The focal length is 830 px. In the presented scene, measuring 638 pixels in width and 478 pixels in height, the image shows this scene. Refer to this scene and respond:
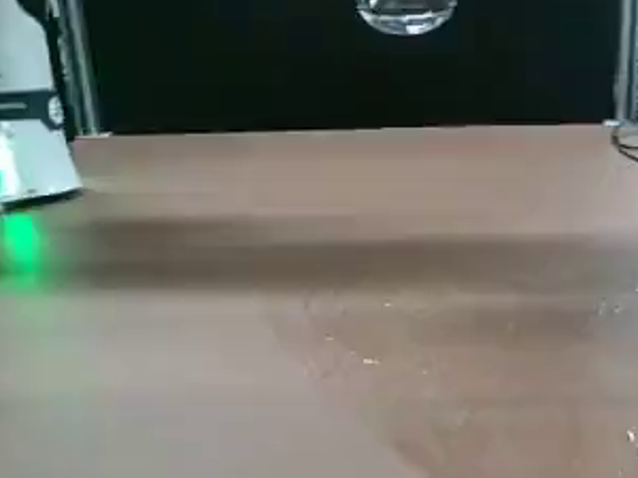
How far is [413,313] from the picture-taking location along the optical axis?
682mm

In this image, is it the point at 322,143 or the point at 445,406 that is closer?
the point at 445,406

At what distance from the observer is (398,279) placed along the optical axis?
77.6 centimetres

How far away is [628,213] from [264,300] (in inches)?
19.23

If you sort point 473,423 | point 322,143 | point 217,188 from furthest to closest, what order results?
1. point 322,143
2. point 217,188
3. point 473,423

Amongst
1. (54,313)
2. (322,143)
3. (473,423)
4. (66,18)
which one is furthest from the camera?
(66,18)

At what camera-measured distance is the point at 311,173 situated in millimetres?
1335

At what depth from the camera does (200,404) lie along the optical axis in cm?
53.9

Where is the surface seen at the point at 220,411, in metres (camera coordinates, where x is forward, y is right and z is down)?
(0.529, -0.062, 0.110)

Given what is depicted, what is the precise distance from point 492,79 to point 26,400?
1.397 meters

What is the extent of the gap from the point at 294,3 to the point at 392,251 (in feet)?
3.413

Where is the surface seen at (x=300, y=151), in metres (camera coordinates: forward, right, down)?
(1.560, -0.029, -0.157)

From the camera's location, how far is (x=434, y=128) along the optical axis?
178.3 cm

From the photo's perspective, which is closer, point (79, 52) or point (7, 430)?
point (7, 430)

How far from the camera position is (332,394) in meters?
0.541

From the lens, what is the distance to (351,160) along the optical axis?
143.2 cm

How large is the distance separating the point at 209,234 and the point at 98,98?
100.3cm

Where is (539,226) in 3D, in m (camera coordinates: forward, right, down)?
(0.934, 0.254, -0.015)

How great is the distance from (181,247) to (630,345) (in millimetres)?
518

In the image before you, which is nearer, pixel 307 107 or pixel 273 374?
pixel 273 374

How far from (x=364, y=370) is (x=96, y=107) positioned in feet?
4.754

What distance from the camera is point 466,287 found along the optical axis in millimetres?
736

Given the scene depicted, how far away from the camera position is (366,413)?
510mm
